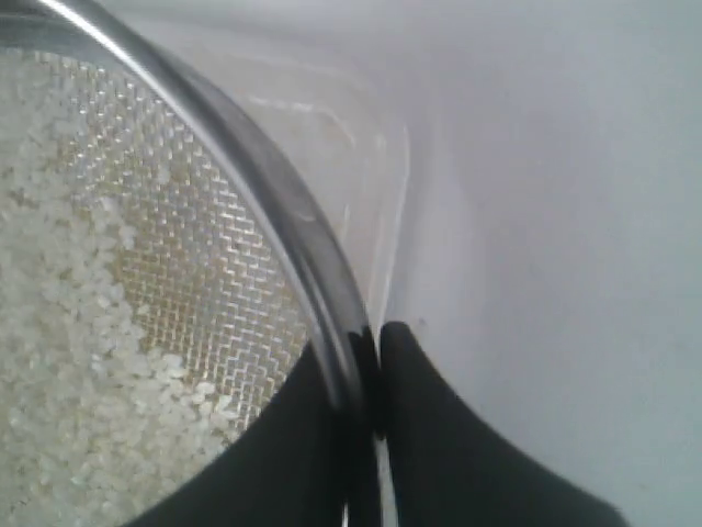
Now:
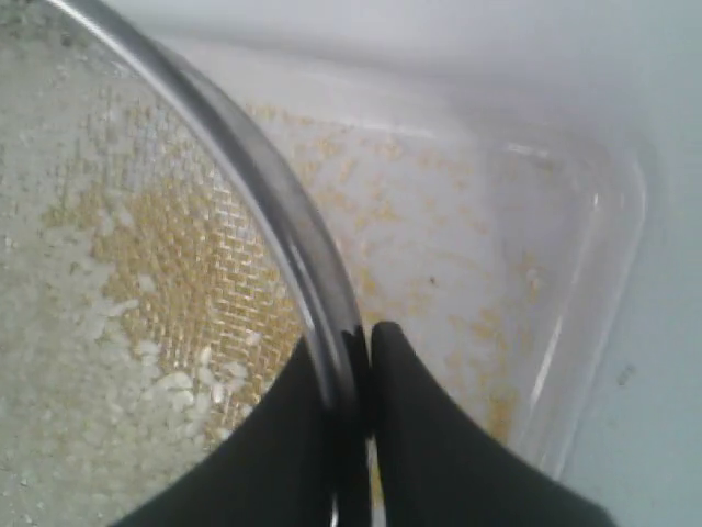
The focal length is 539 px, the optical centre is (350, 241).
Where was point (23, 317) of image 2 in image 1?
out of view
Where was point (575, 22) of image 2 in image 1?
out of view
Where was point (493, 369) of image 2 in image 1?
hidden
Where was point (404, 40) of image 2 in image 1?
out of view
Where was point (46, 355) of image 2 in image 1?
out of view
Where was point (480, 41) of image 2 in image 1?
out of view
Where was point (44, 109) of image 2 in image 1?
out of view
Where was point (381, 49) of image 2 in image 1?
out of view
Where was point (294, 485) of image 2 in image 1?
on the gripper
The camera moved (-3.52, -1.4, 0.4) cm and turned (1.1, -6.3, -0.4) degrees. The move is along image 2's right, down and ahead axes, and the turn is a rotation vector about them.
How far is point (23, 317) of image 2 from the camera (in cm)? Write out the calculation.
Same point in image 1: out of view, so can't triangulate
Depth by eye ≈ 13.8 cm
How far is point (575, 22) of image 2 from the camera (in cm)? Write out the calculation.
Same point in image 1: out of view, so can't triangulate
Depth by eye ≈ 16.2 cm
